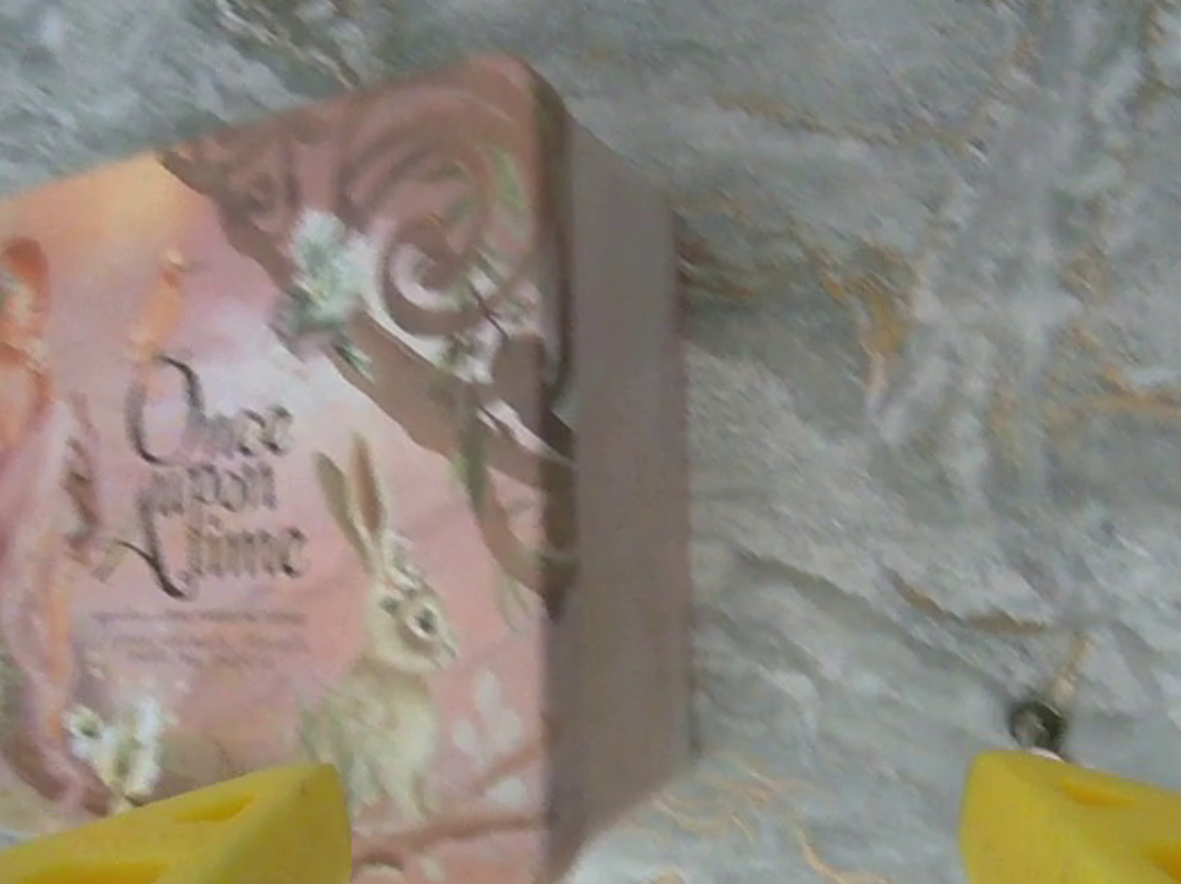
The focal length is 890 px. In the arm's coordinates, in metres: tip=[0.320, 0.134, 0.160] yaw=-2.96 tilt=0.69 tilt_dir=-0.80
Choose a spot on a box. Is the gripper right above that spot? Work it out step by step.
Box: at (327, 490)
Going straight down, the gripper lands at: (891, 660)
Offset right in the image: about -0.106 m
Offset up in the image: about 0.043 m
Image right, in the arm's axes = (cos(yaw), sin(yaw)) = (cos(-2.96), sin(-2.96)) = (-0.984, -0.181)
Image up, in the arm's axes = (-sin(yaw), cos(yaw)) = (0.181, -0.984)
Move = offset right * image right + offset up * image up = -0.106 * (-0.984, -0.181) + 0.043 * (0.181, -0.984) = (0.112, -0.023) m
Target = tip + move = (0.320, 0.134) + (0.112, -0.023) = (0.432, 0.111) m
Distance to move = sqrt(0.112^2 + (-0.023)^2) = 0.114 m
Lined up (within 0.02 m)? 0.114 >= 0.02, so no
